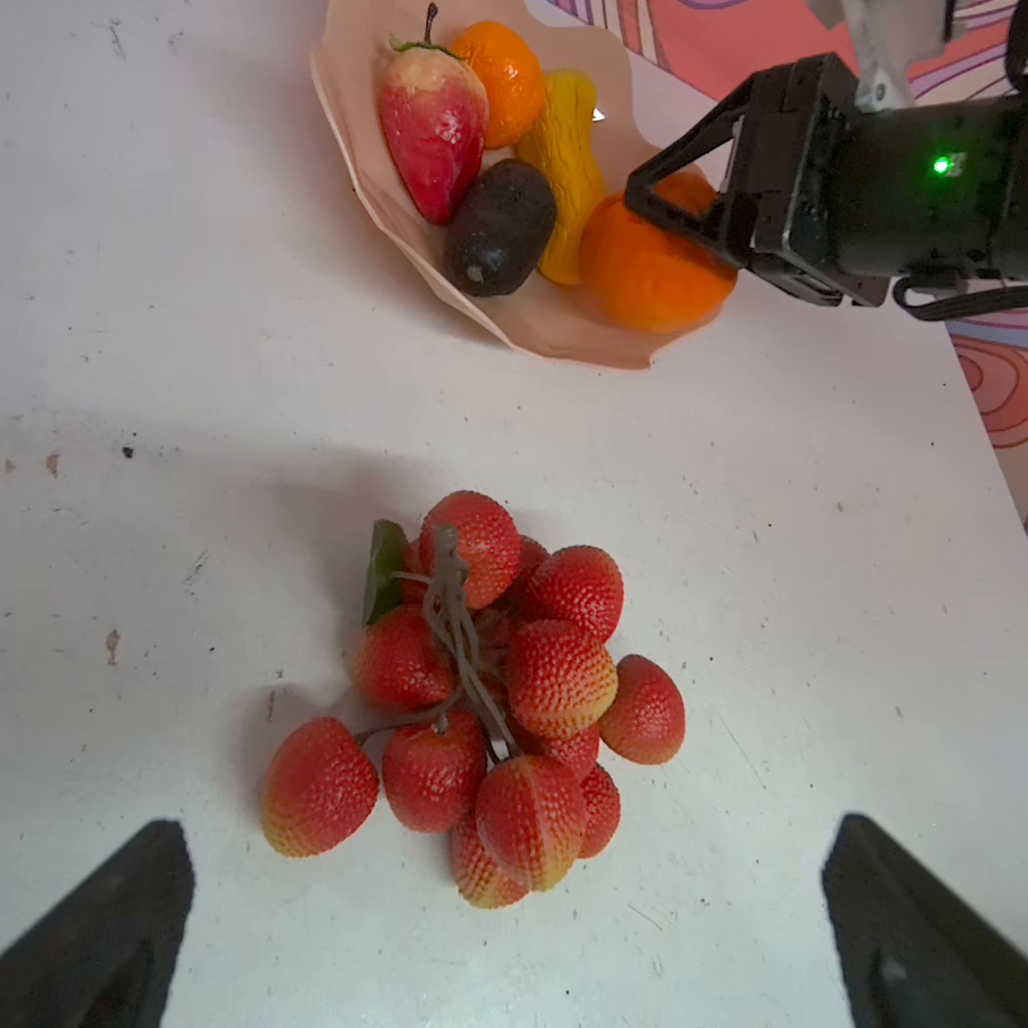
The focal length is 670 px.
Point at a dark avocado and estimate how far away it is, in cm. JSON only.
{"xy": [502, 223], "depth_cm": 33.0}
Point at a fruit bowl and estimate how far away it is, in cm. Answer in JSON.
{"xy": [548, 322], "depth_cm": 37.2}
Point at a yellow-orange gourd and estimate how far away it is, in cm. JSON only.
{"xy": [555, 143], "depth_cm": 37.5}
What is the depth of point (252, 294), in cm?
30.0
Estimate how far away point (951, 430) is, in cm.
65.2
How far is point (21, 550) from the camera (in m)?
0.221
